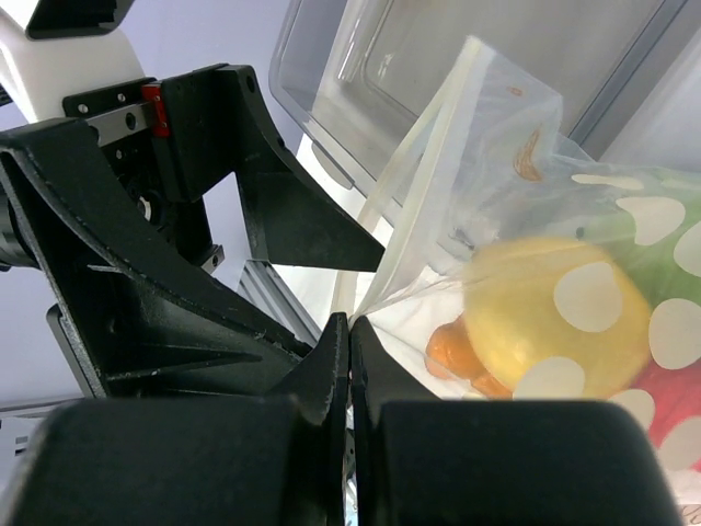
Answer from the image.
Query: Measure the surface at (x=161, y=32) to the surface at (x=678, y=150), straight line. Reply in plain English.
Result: The surface at (x=678, y=150) lies at a distance from the surface at (x=161, y=32) of about 55.3 cm.
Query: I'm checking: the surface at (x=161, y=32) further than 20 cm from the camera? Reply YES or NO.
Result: YES.
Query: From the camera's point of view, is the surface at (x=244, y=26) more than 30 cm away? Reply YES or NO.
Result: YES.
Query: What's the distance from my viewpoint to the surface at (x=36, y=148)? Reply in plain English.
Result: Measured from the camera, the surface at (x=36, y=148) is 10.1 cm away.
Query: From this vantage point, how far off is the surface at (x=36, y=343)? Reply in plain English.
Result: The distance between the camera and the surface at (x=36, y=343) comes out to 64.4 cm.
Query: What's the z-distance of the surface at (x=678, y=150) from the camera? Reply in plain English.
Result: From where the picture was taken, the surface at (x=678, y=150) is about 27.7 cm away.
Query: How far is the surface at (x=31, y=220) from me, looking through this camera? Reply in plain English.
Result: The distance between the camera and the surface at (x=31, y=220) comes out to 10.8 cm.
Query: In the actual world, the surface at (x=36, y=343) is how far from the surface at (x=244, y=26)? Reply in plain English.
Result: Measured in 3D, the distance from the surface at (x=36, y=343) to the surface at (x=244, y=26) is 55.6 cm.
